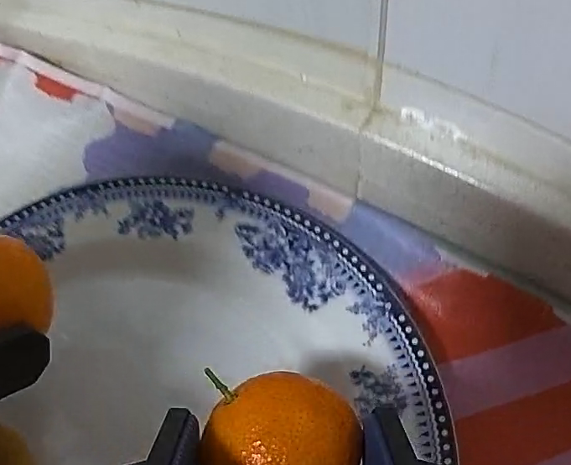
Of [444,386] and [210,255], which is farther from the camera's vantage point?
[210,255]

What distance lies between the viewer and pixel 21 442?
0.453ft

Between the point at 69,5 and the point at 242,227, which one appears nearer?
the point at 242,227

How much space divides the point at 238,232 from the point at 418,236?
0.064m

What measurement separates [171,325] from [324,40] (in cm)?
10.9

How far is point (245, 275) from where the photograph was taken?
17.8cm

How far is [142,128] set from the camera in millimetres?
222

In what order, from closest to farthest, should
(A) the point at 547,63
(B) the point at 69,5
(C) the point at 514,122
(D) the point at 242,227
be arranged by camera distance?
(A) the point at 547,63, (C) the point at 514,122, (D) the point at 242,227, (B) the point at 69,5

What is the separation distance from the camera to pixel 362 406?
148 mm

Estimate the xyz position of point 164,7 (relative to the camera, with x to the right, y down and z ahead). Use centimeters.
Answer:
(-4.8, -9.2, 19.2)

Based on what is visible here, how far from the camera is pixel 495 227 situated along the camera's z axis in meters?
0.159

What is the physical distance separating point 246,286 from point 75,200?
0.267ft

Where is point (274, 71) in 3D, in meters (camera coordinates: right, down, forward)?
(-0.004, -0.058, 0.181)

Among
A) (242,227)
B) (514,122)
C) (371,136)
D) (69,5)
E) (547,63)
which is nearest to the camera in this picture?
(547,63)

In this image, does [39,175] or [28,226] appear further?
[39,175]

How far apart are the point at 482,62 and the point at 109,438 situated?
163mm

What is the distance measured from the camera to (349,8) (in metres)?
0.148

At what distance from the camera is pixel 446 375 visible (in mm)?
157

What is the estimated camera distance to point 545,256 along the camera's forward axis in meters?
0.154

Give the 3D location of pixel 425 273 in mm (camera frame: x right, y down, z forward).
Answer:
(48, 13, 172)

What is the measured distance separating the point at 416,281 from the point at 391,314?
0.018m

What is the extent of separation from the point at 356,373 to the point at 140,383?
0.234ft

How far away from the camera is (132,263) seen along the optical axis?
0.185m
